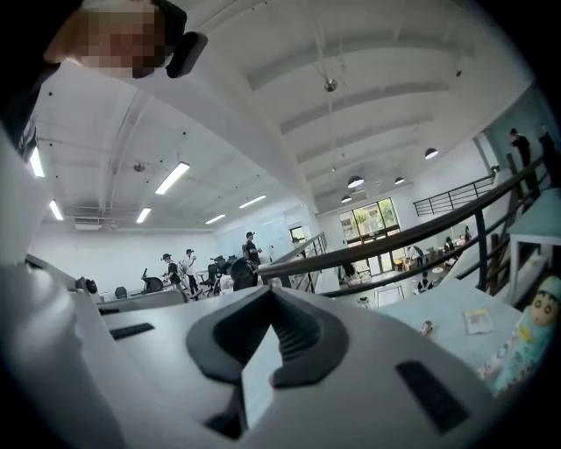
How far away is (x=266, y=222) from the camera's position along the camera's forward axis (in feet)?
18.194

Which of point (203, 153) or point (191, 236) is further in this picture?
point (191, 236)

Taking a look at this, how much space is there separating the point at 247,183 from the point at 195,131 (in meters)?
2.778

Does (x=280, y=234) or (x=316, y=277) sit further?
(x=280, y=234)

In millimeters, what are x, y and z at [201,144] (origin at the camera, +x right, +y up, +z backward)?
(-1623, 1747, -2423)

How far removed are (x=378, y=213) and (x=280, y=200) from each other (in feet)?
16.158

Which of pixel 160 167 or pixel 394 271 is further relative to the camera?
pixel 394 271

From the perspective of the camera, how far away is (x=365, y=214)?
18.958 feet

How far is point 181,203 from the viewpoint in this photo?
14.775 feet

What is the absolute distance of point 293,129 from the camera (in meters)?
2.634

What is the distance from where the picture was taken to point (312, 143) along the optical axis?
11.140ft

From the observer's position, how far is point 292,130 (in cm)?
264.7

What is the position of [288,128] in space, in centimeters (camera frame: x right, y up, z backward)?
(31.0, 220.2, -265.9)

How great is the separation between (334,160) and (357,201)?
8.986 ft

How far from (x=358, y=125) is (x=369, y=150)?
1557 millimetres

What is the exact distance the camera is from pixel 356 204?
592.4cm

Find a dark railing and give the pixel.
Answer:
(412,236)

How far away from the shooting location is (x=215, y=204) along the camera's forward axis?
562.1 cm
